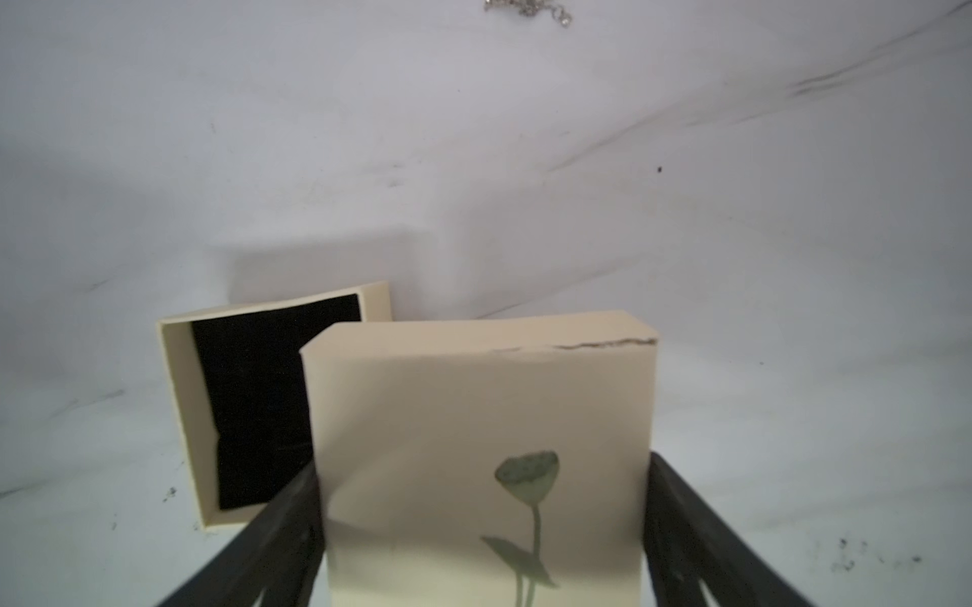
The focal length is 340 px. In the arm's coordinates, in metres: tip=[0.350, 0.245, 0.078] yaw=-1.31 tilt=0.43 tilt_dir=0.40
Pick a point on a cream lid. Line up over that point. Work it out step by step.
Cream lid: at (474, 409)
Where the gripper would land: (477, 484)
Error right in the picture ~ 0.000 m
Error up in the picture ~ 0.025 m
Picture right, in the arm's axes = (cos(yaw), sin(yaw)) = (cos(-1.31), sin(-1.31)) = (0.258, -0.966)
Picture up, in the arm's axes = (-sin(yaw), cos(yaw)) = (0.966, 0.258)
Move = error right * picture right + error up * picture up = 0.000 * (0.258, -0.966) + 0.025 * (0.966, 0.258) = (0.024, 0.006) m
Target = tip + move = (0.350, 0.245) + (0.024, 0.006) = (0.374, 0.251) m
Length of the move = sqrt(0.024**2 + 0.006**2) = 0.025 m
Already lined up (within 0.02 m)? 0.025 >= 0.02, so no
